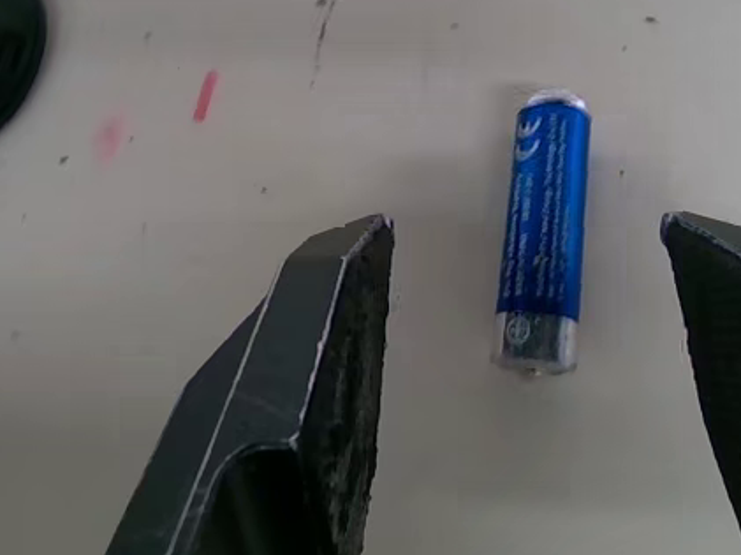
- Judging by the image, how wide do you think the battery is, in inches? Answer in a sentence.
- My estimate is 0.5 in.
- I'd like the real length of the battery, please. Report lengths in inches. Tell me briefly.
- Around 1.9 in, longest side.
